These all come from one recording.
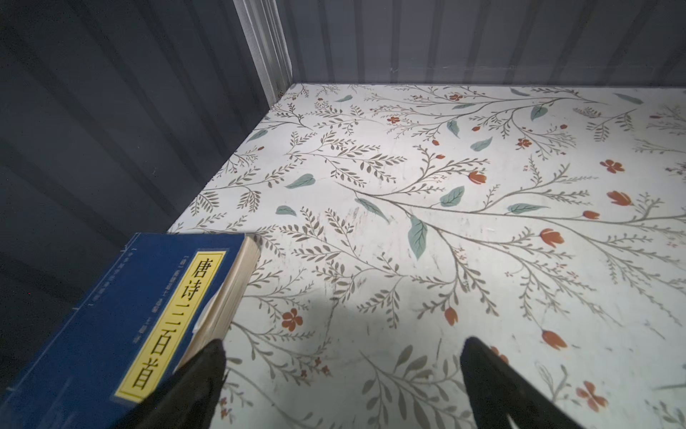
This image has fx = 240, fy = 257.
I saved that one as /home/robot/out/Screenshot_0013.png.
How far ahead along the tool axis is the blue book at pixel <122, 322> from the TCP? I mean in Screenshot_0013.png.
I'd say 0.060 m.

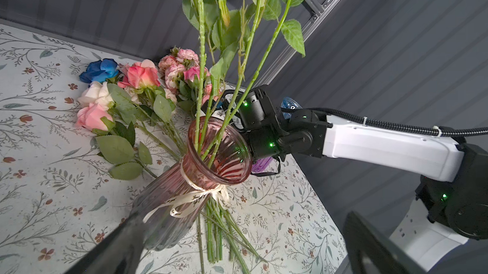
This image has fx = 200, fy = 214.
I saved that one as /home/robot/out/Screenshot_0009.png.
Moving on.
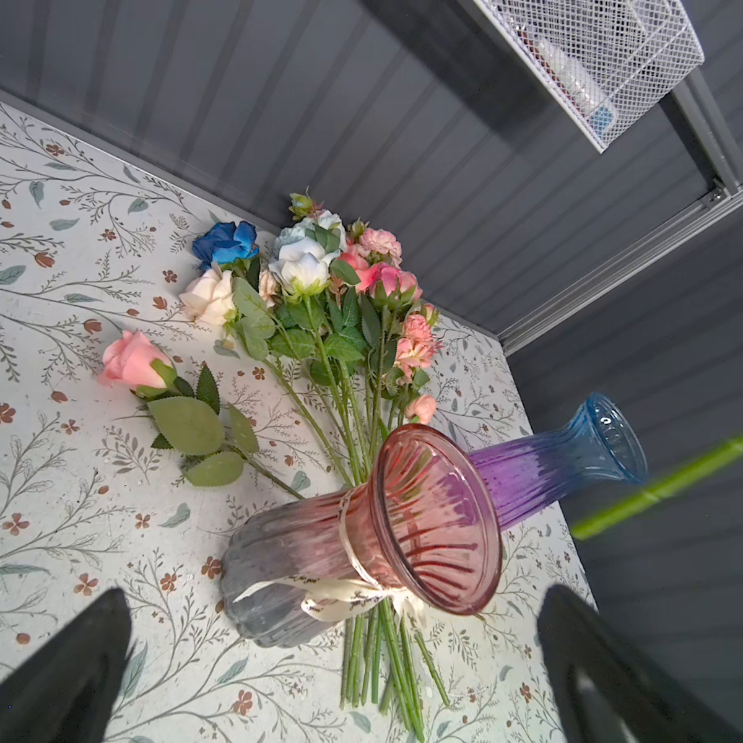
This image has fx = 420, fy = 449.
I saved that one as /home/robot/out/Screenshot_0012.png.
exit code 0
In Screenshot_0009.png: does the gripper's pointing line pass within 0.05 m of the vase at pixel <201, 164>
No.

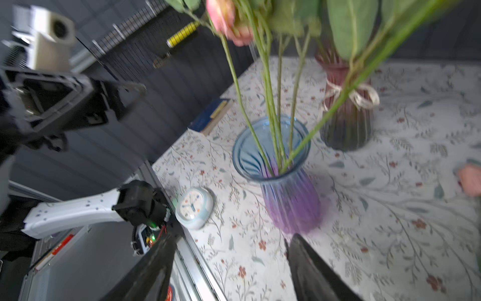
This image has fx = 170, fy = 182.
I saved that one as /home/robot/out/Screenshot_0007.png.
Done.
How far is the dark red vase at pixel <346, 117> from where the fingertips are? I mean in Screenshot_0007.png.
The dark red vase at pixel <346, 117> is 0.333 m away.

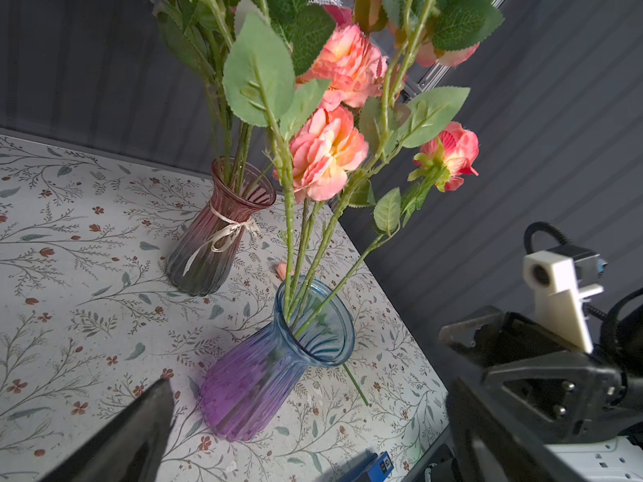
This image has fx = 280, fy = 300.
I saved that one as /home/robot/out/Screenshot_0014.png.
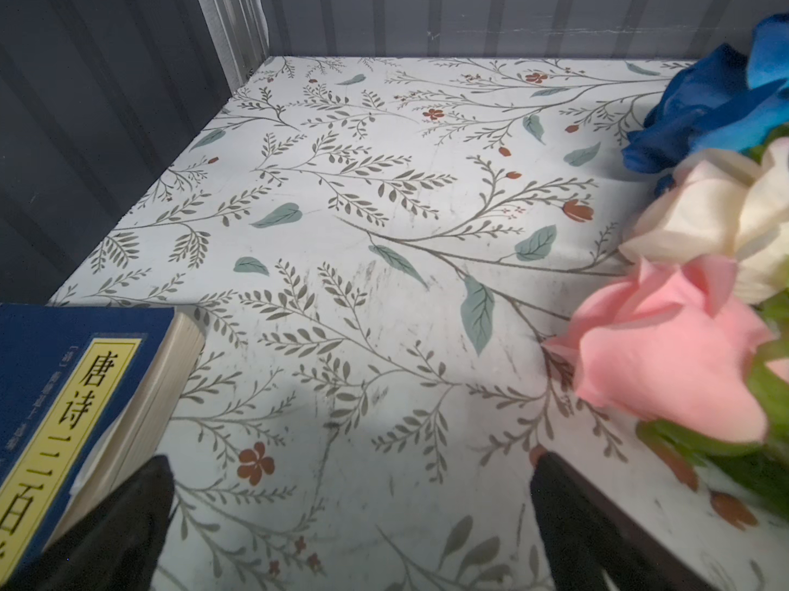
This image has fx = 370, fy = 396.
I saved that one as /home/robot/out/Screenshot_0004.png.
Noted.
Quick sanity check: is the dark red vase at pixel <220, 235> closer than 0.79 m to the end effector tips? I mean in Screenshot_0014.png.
Yes.

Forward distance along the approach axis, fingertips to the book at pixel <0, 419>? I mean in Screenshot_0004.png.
0.050 m along the approach axis.

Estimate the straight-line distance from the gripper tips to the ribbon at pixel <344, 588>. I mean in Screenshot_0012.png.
My estimate: 0.167 m.

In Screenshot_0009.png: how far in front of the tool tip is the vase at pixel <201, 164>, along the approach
0.116 m in the pointing direction.

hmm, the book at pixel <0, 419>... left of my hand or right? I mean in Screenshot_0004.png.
Easy: left.

